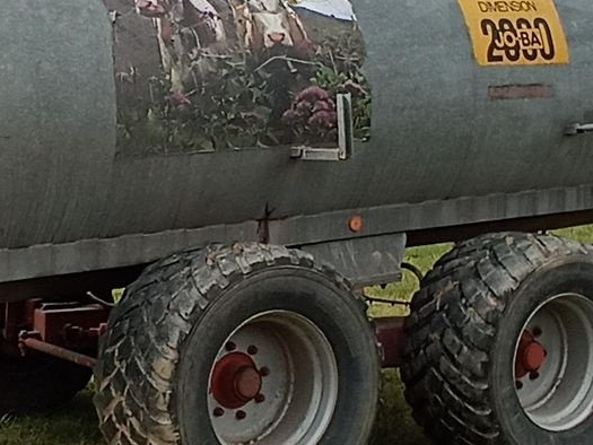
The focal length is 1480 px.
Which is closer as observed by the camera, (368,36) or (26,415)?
(368,36)

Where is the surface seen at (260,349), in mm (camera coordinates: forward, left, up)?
(5515, 135, -471)

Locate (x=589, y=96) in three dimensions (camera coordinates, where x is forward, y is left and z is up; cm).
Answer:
(642, -122, 53)

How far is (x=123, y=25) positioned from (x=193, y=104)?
0.38 metres

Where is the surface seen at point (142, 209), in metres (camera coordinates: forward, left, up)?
(5.34, 0.55, 0.05)

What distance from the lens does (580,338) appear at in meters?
6.37

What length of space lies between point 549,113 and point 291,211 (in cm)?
125

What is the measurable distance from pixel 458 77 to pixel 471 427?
4.53 ft

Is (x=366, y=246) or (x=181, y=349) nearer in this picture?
(x=181, y=349)

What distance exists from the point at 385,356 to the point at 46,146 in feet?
5.77

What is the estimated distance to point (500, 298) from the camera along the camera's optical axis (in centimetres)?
579

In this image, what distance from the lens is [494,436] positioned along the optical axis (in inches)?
229

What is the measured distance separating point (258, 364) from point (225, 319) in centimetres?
45

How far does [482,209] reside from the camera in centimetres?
642

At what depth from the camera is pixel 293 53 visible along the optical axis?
555 cm

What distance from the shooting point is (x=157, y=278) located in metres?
5.20

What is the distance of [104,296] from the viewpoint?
6015mm

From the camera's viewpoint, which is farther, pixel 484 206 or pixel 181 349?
pixel 484 206

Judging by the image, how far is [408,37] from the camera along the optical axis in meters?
5.89

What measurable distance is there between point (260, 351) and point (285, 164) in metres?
0.71

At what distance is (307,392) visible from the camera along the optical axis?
18.2ft
